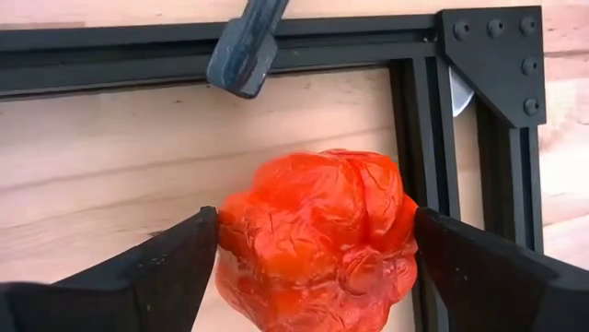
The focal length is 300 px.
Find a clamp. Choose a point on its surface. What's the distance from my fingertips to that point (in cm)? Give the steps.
Where the fingertips would meet: at (320, 220), depth ≈ 10.9 cm
Clamp: at (247, 47), depth ≈ 11.9 cm
Ahead = object depth − fingertip depth = 11.9 − 10.9 = 1.0 cm
Right of the fingertips ≈ -2.8 cm
Down from the fingertips ≈ -6.7 cm
Straight-line distance = √(ahead² + right² + down²) = √(1.0² + (-2.8)² + (-6.7)²) = 7.3 cm
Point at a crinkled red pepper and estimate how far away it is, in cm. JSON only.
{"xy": [317, 236], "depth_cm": 9.6}
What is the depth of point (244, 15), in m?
0.118
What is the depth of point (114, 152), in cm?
13.6
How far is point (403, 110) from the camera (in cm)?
16.8
